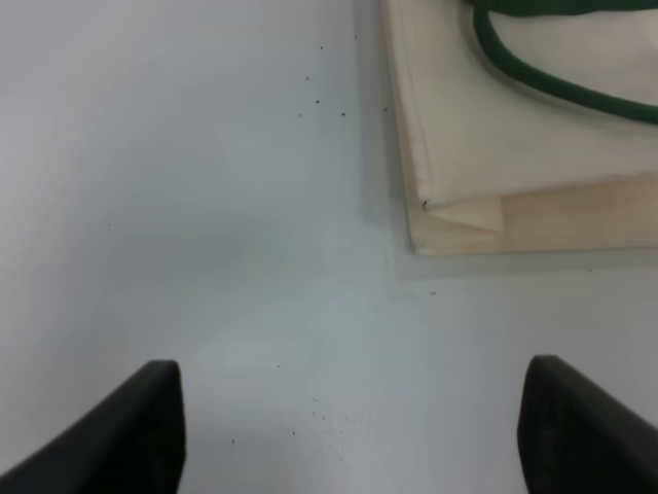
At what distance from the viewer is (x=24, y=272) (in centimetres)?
42.1

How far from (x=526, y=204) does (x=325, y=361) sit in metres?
0.173

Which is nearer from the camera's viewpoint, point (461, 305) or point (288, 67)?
point (461, 305)

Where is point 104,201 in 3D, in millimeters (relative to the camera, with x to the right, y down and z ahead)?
(-160, -30, 451)

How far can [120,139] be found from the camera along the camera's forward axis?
0.482 meters

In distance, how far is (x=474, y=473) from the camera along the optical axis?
0.343 m

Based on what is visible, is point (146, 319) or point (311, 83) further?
point (311, 83)

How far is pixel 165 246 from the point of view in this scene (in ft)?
1.407

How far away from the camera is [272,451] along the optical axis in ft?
1.157

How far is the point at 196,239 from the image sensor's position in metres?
0.431

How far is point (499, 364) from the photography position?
0.376 m

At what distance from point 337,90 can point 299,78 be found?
3.4cm

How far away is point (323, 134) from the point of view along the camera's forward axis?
0.478 metres

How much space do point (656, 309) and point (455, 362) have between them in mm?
132

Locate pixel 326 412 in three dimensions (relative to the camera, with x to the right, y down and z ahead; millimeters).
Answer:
(-1, 98, 363)

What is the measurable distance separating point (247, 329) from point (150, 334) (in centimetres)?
6.0

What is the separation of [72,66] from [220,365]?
0.305 m

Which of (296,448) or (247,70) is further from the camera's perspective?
(247,70)

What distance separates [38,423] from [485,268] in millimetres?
289

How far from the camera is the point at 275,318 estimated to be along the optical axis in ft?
1.301

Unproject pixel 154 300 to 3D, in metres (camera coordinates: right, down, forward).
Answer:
(-0.112, 0.037, 0.407)
